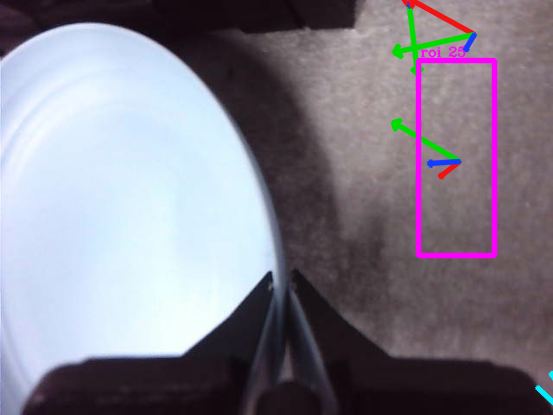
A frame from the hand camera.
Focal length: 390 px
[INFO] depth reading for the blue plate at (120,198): 6.8 inches.
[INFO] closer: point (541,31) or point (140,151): Point (541,31).
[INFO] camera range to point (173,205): 6.3 inches.
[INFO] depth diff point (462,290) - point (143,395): 2.6 inches.
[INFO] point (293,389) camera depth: 2.6 inches.
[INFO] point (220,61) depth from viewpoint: 6.3 inches.
